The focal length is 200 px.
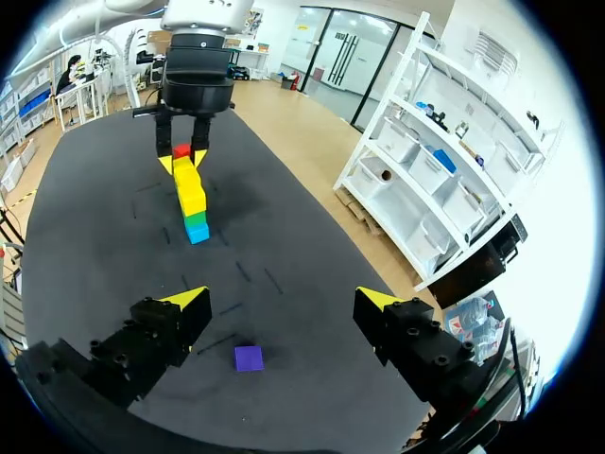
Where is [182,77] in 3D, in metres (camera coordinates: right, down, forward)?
(-0.108, -0.145, 0.141)

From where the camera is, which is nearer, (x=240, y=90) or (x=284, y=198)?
(x=284, y=198)

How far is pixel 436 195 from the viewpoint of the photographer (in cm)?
110.7

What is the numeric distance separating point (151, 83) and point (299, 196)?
3.866 meters

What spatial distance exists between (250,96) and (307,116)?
0.967 m

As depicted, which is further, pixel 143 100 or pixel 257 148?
pixel 143 100

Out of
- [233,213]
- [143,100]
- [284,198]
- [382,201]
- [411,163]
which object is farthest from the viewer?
[143,100]

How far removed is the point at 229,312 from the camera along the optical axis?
0.236 metres

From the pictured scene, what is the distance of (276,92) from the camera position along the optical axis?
306.9 centimetres

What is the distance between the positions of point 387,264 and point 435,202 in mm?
589

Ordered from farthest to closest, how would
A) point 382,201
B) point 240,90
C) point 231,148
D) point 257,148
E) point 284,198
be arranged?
point 240,90 → point 382,201 → point 257,148 → point 231,148 → point 284,198

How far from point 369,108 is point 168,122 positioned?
335.4cm

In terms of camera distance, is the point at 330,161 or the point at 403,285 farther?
the point at 330,161

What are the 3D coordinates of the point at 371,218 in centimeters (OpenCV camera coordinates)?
(66.1, -1.2, 153.5)

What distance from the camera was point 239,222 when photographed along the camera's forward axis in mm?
333

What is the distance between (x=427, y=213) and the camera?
4.240ft

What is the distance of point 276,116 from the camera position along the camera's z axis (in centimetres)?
233.9

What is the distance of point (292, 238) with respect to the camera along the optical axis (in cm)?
34.5

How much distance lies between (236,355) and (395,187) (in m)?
1.855

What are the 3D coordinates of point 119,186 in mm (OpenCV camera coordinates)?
(-344, -68, 291)

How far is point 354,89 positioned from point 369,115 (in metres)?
0.526

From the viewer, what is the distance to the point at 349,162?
1510mm

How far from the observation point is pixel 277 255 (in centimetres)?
31.6
